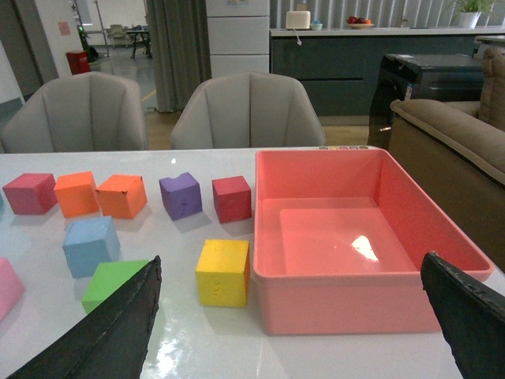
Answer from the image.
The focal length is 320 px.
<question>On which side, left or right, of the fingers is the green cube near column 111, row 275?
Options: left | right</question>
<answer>left</answer>
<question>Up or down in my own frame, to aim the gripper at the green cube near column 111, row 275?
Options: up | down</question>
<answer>down</answer>
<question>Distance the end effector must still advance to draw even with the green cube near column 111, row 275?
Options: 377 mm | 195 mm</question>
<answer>195 mm</answer>
